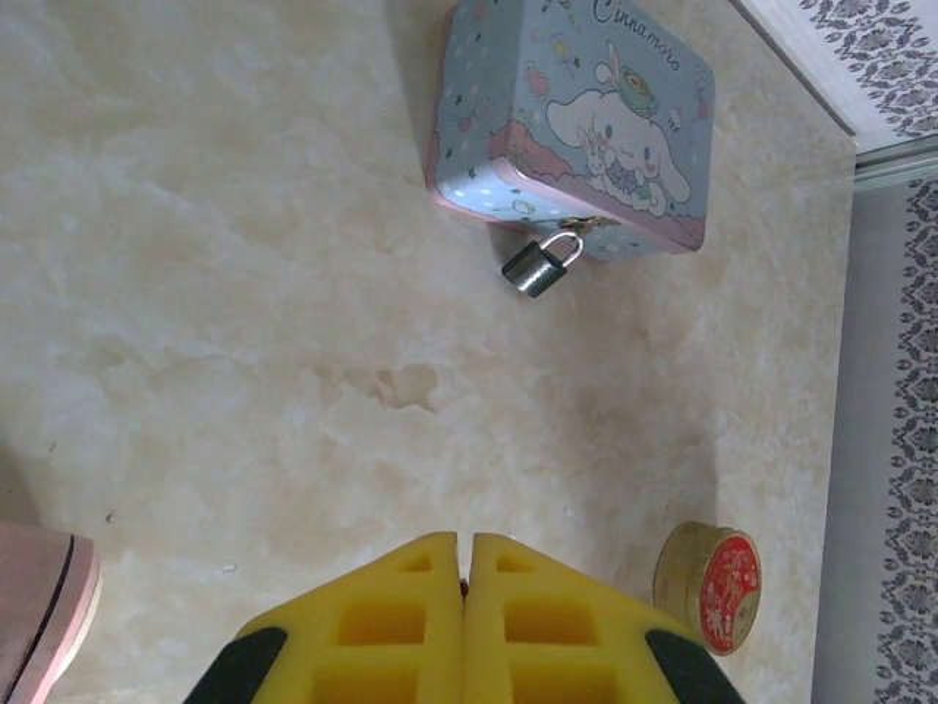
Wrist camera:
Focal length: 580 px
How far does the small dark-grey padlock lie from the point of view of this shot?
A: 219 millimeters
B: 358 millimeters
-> B
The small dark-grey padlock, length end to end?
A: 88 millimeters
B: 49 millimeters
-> B
